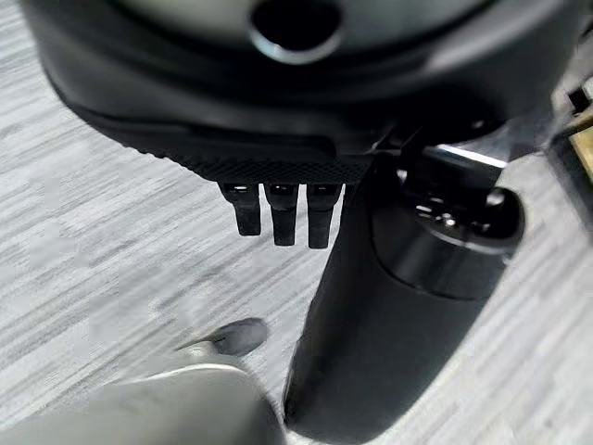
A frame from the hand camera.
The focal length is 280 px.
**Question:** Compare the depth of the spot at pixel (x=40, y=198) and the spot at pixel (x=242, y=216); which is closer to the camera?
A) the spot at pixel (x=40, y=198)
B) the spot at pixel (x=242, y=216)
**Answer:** B) the spot at pixel (x=242, y=216)

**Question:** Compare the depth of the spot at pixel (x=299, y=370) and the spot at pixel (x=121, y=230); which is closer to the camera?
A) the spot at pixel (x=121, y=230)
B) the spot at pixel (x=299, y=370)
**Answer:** B) the spot at pixel (x=299, y=370)

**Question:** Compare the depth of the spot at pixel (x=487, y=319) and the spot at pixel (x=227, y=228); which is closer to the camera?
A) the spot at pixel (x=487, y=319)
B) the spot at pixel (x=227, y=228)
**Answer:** B) the spot at pixel (x=227, y=228)

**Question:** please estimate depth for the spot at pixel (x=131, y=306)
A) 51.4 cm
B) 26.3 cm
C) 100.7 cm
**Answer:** A) 51.4 cm

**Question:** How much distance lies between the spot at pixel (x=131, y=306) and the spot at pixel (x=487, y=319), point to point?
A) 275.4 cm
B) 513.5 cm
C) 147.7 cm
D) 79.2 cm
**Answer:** D) 79.2 cm

